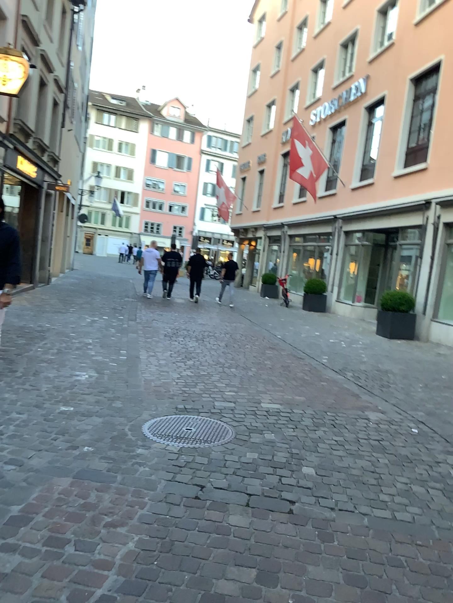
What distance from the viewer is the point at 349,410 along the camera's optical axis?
15.9ft

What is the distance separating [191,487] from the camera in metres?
2.92

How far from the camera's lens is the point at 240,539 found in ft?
7.89

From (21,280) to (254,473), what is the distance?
2698 millimetres

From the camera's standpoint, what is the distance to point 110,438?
11.7 feet

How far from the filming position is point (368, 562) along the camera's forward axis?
233 centimetres

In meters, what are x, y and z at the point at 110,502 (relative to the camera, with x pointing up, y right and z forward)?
(-1.09, -0.60, 2.65)

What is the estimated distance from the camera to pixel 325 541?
247 centimetres

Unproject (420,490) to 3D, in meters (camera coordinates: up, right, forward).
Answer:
(-1.26, 1.25, 3.24)

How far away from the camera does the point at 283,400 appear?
4965 mm

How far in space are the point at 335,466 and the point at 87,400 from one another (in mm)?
2116

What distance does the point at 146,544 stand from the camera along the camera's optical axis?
2.29m

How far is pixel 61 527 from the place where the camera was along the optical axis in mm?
2354

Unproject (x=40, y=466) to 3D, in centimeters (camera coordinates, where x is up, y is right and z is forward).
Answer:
(-103, -111, 301)
